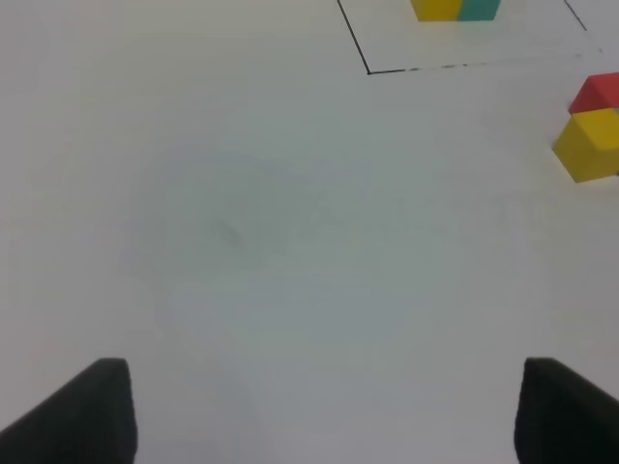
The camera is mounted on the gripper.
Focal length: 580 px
Prompt: How far forward is the red block @ column 598, row 94, measured from the fingertips along where the gripper points? Give it in inches.
Response: 14.5 in

Prompt: How big is the gap between the gripper tips and the yellow block @ column 587, row 145? Give it in inches.
Response: 15.2 in

Prompt: how far is the red block @ column 598, row 94 off the gripper centerline, left or right? Give it in inches.
Response: Right: 8.7 in

